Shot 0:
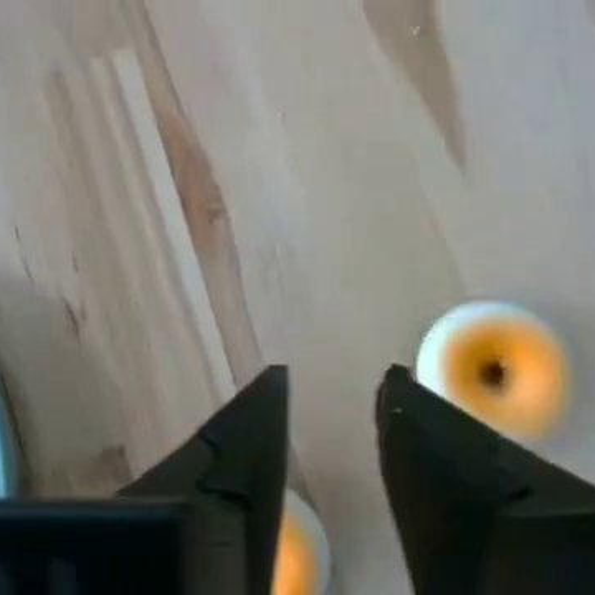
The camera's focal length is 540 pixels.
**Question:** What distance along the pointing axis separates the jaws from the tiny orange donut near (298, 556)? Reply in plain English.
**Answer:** Moving straight along its axis, the tool tip reaches the level of the tiny orange donut near (298, 556) after 30 mm.

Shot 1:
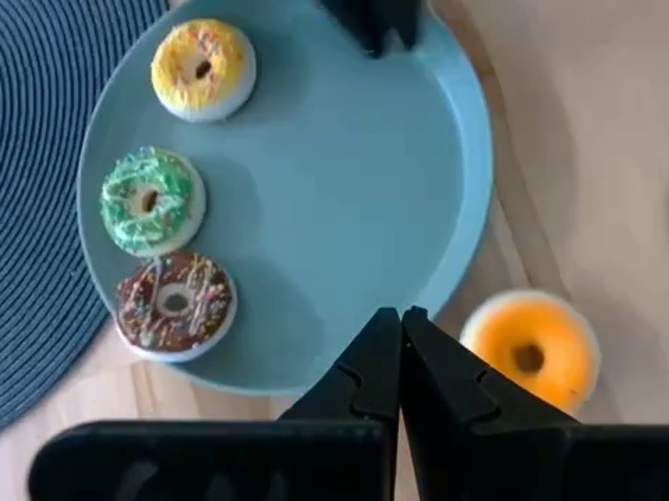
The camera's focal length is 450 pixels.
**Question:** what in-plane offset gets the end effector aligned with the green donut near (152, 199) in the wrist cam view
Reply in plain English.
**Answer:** The end effector points straight at the green donut near (152, 199) after shifting 107 mm left and 9 mm up.

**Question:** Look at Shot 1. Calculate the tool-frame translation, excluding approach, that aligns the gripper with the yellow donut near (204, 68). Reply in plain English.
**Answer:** In the plane normal to the approach direction, the tool must move to align with the yellow donut near (204, 68) by 86 mm left and 66 mm up.

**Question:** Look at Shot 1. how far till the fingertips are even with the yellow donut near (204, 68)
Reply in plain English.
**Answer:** Ignoring sideways offset, the yellow donut near (204, 68) is ahead of the fingertips along the gripper's axis by 134 mm.

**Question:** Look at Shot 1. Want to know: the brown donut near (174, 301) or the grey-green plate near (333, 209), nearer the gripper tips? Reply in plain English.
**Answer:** Between the brown donut near (174, 301) and the grey-green plate near (333, 209), the end effector is closest to the grey-green plate.

